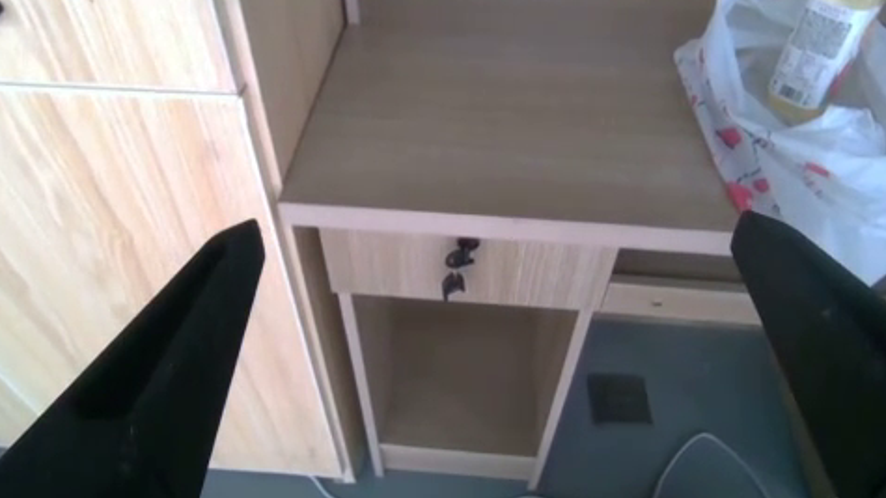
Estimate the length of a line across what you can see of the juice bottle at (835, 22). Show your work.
Real size ≈ 5.8 cm
Edges: (806, 6), (861, 37)
Apparent size = √((861 - 806)² + (37 - 6)²) = 63 px
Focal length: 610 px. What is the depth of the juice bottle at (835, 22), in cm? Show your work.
Distance = focal length · real size / apparent size = 610 · 5.8 / 63 = 56.2 cm
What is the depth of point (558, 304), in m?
0.644
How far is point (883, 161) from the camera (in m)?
0.440
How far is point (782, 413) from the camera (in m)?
1.142
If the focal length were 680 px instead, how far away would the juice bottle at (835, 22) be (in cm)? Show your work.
Distance = focal length · real size / apparent size = 680 · 5.8 / 63 = 62.6 cm
